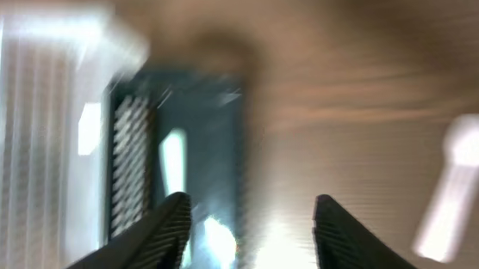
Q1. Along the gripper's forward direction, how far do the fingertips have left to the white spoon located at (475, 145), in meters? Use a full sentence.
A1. Along the tool axis, the white spoon located at (475, 145) sits beyond the tool tip by 0.183 m.

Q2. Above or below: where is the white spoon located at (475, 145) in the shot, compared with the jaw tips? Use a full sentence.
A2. The white spoon located at (475, 145) appears above the jaw tips in the shot.

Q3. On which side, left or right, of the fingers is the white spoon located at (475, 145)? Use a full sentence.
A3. In this image, the white spoon located at (475, 145) sits on the gripper's right.

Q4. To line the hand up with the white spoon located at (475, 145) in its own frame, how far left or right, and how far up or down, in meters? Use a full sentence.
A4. Aligning the claw with the white spoon located at (475, 145) in the end effector's frame takes 0.238 m to the right and 0.083 m down.

